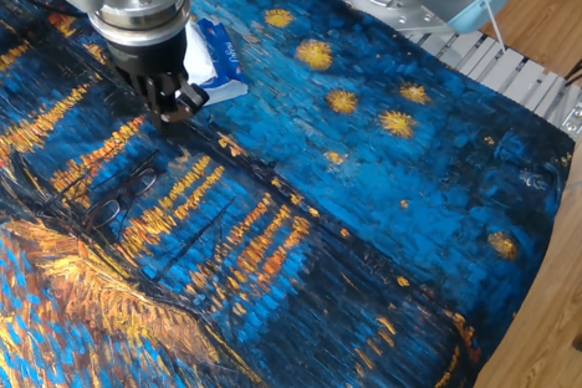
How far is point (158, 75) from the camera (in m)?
0.552
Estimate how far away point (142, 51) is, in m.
0.501
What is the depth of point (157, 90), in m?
0.566
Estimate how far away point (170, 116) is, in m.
0.595
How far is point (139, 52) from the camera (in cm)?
50.1
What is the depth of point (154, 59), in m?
0.511
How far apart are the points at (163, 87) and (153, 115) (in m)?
0.070
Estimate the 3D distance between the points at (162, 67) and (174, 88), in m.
0.035
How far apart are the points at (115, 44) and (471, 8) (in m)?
0.574
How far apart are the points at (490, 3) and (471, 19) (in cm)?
3.4
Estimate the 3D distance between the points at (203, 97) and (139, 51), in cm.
8.5
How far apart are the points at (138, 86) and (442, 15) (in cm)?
54.2
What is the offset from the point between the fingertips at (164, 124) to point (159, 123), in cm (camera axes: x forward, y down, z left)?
-2.1, 0.0, 0.1
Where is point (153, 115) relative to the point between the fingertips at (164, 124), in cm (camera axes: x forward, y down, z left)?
-2.7, -0.9, 0.7
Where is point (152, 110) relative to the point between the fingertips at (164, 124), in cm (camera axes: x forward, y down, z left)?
-3.4, -1.4, 0.7
